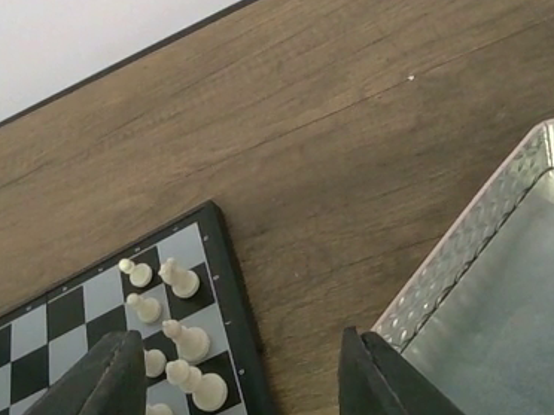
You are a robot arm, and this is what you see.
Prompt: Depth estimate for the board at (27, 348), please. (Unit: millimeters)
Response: 404

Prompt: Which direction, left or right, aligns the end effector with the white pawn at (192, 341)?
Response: left

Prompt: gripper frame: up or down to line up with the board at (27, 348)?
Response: down

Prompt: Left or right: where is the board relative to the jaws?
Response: left

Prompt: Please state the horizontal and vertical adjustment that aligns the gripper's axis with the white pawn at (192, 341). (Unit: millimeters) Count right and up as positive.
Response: (-26, -166)

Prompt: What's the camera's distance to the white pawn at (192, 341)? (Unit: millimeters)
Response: 335

